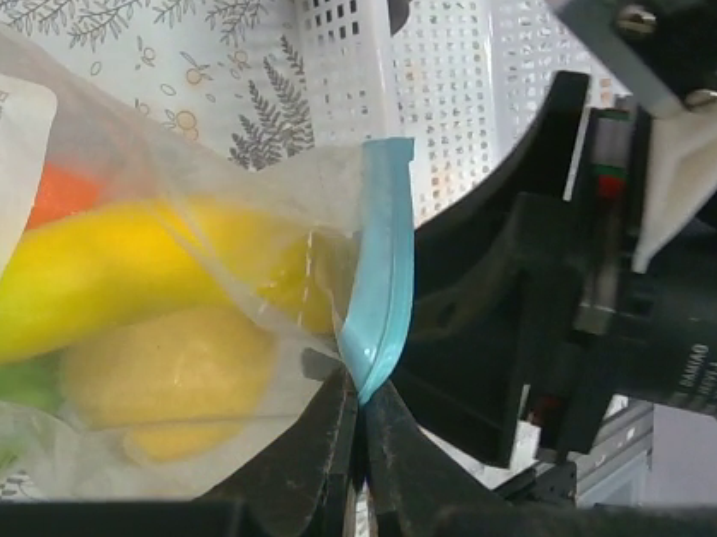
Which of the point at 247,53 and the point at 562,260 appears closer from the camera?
the point at 562,260

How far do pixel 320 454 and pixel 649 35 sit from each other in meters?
0.093

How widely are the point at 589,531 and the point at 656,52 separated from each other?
11.4 centimetres

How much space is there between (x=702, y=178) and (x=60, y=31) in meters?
0.293

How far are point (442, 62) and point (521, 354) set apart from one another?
1.221 ft

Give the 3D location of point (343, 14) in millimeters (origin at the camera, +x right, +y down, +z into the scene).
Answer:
(-8, -128, 346)

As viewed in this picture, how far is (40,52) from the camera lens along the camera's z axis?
1.029 feet

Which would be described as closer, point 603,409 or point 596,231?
point 596,231

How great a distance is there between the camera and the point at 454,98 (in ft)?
1.681

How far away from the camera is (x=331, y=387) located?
12.6 centimetres

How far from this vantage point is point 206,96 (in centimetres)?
37.4

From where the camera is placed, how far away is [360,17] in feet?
1.074

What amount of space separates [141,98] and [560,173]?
0.779ft

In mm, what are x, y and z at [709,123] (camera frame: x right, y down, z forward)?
(68, -28, 130)

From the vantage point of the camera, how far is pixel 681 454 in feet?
2.661

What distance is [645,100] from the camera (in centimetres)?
13.2

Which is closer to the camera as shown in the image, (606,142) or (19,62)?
(606,142)

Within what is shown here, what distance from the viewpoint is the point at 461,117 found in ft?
1.699

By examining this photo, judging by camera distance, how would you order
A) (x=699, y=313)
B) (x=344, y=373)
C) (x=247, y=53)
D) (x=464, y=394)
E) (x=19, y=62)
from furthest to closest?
(x=247, y=53), (x=19, y=62), (x=464, y=394), (x=699, y=313), (x=344, y=373)

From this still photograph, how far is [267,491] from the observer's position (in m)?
0.079

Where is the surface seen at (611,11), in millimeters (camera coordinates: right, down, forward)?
(46, -47, 123)

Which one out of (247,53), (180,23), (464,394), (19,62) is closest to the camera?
(464,394)

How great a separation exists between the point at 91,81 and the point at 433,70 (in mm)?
252
